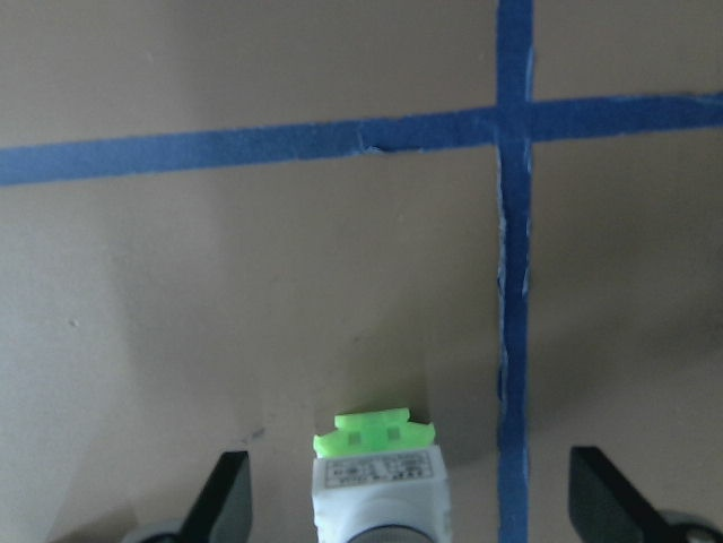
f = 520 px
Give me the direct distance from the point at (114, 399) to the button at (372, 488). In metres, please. 0.085
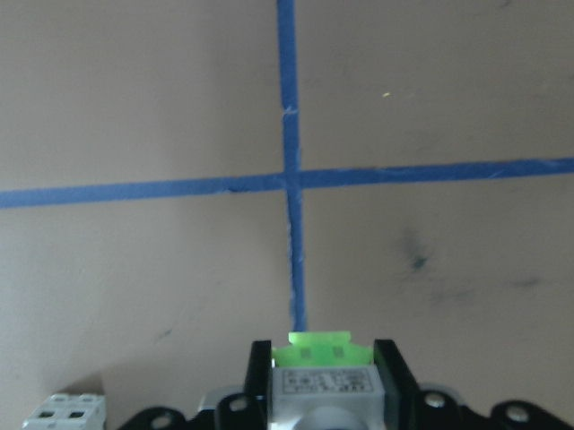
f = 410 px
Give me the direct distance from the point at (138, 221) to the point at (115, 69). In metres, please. 0.105
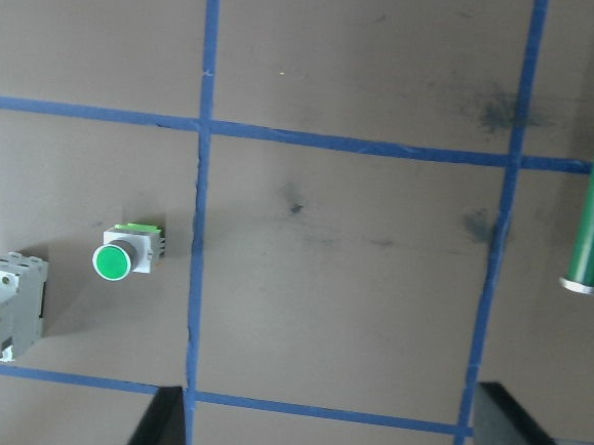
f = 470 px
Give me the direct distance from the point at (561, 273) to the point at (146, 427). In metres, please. 0.369
